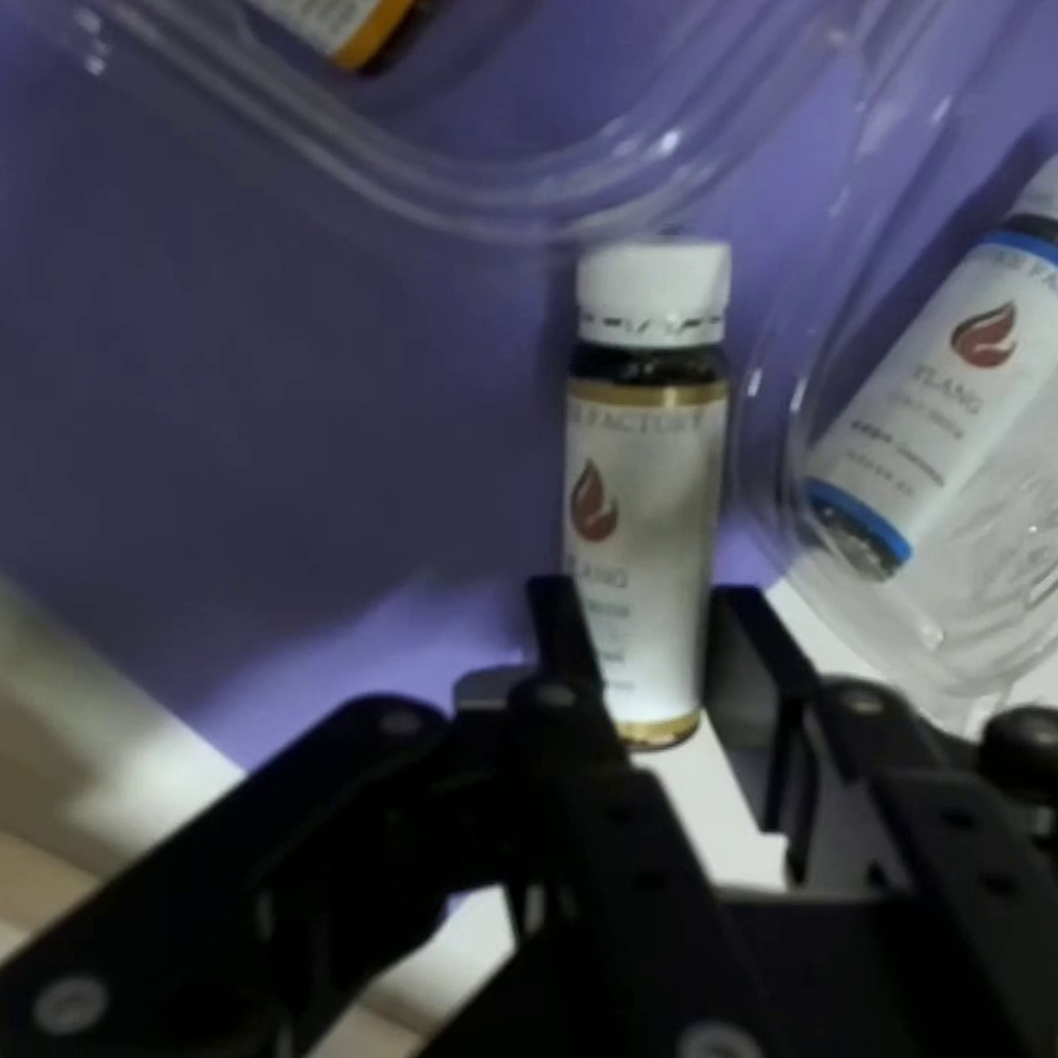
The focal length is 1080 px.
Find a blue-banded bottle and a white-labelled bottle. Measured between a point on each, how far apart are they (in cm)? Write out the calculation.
Blue-banded bottle: pixel (977, 360), depth ≈ 17.7 cm
White-labelled bottle: pixel (647, 456), depth ≈ 15.2 cm
Gap across the image ≈ 6.1 cm
Depth gap = 17.7 − 15.2 = 2.5 cm
Straight-line distance = √(gap across the image² + depth gap²) = √(6.1² + 2.5²) = 6.6 cm
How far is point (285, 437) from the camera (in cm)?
15.5
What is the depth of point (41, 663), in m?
0.152
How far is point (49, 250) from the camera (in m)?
0.136
